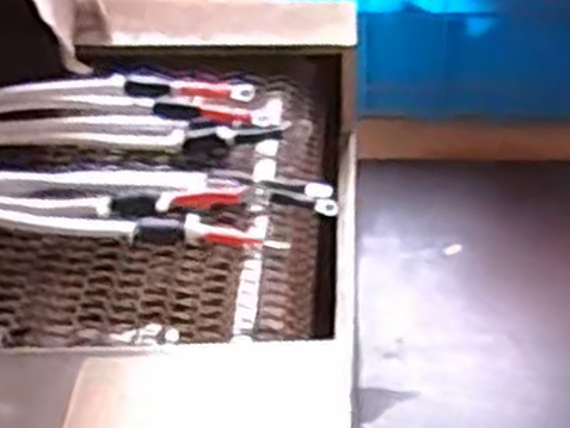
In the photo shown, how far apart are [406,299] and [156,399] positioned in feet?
1.277

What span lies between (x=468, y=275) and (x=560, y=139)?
22.9 centimetres

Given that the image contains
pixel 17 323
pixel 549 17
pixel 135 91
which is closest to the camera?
pixel 17 323

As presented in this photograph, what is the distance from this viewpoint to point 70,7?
0.794m

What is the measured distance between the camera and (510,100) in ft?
3.415

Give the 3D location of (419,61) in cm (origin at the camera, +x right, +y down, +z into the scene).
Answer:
(14.2, -16.4, 103.0)

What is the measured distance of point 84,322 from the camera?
0.617 metres

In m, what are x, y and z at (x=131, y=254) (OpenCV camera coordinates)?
(-0.097, 0.026, 0.654)

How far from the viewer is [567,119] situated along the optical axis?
1.054 meters

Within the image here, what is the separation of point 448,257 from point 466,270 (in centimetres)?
2.3

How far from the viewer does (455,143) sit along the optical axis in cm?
103.4

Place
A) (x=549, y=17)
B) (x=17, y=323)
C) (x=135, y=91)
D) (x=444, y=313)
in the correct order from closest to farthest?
(x=17, y=323) < (x=135, y=91) < (x=444, y=313) < (x=549, y=17)

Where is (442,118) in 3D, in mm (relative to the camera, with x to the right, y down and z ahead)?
(173, -105, 1059)

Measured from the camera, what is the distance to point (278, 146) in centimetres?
73.8

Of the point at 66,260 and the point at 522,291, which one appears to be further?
the point at 522,291

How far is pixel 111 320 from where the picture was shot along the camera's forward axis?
615mm

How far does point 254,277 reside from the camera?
2.117ft

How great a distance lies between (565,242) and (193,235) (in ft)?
1.533

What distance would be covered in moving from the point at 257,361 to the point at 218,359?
0.071ft

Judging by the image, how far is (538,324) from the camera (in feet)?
2.822

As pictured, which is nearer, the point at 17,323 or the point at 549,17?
the point at 17,323

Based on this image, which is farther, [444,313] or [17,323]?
[444,313]

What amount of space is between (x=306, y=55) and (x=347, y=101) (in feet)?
0.180
